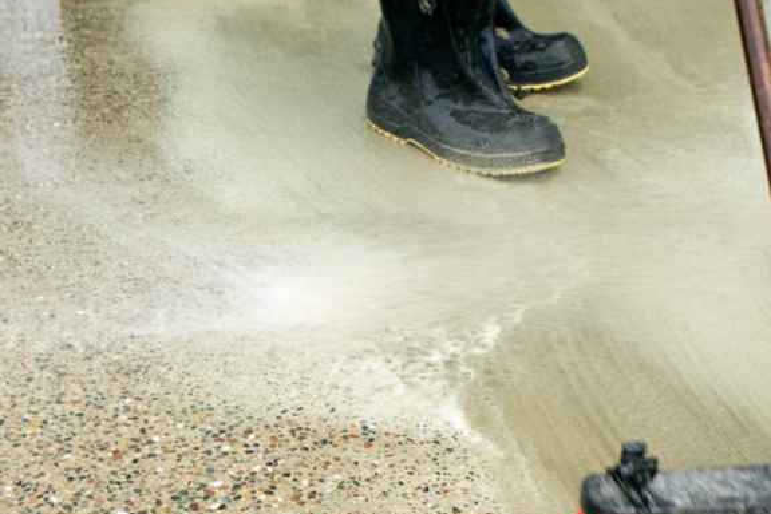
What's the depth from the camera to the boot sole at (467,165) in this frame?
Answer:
267.4 centimetres
